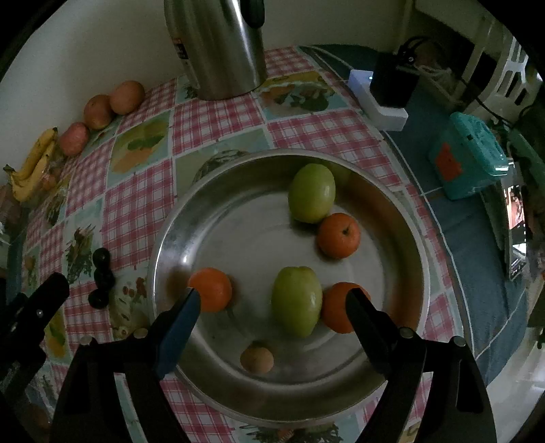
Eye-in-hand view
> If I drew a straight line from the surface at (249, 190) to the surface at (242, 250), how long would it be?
0.057 m.
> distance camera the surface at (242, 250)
0.188 m.
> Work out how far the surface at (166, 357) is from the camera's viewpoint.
0.064 m.
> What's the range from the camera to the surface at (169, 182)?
0.221 m.
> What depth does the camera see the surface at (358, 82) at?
0.220 m.
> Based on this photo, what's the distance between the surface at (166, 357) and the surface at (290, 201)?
0.144 m.
